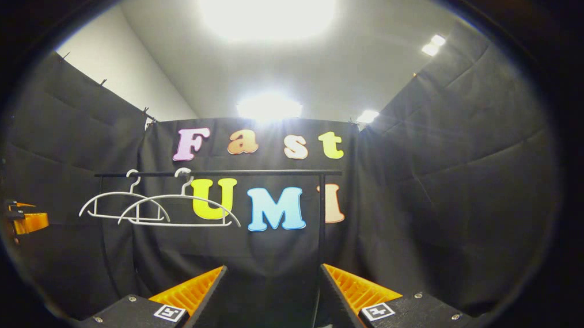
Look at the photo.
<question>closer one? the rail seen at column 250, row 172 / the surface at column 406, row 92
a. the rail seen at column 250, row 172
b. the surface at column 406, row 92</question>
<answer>a</answer>
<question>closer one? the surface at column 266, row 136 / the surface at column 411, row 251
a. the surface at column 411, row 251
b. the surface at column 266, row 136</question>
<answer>a</answer>
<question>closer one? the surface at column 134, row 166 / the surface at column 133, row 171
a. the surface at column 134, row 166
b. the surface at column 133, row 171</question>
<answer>b</answer>
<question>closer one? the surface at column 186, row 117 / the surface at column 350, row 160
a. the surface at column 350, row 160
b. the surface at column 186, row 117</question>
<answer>a</answer>
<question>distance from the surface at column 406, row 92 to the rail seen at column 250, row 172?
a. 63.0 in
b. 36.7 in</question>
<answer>b</answer>
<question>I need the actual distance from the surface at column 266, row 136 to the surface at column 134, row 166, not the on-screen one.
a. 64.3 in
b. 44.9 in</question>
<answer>b</answer>
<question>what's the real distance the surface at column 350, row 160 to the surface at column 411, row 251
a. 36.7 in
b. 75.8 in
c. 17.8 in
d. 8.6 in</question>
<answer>a</answer>
